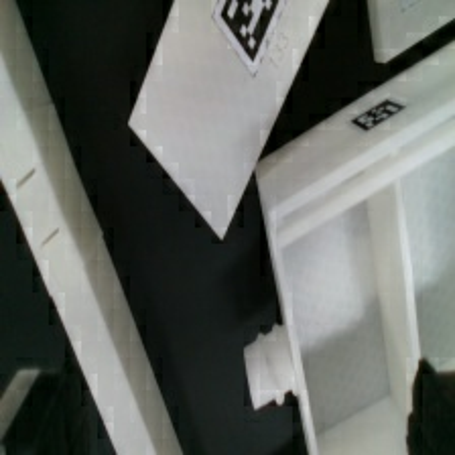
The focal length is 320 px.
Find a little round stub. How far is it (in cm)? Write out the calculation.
Location: (271, 372)
Edges: (247, 371), (291, 363)
Apparent size = √((291 - 247)² + (371 - 363)²) = 45 px
Physical size ≈ 2.4 cm
Distance = focal length × physical size / apparent size = 320 × 2.4 / 45 = 17.1 cm
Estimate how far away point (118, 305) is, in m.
0.19
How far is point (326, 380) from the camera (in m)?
0.22
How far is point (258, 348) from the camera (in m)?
0.18
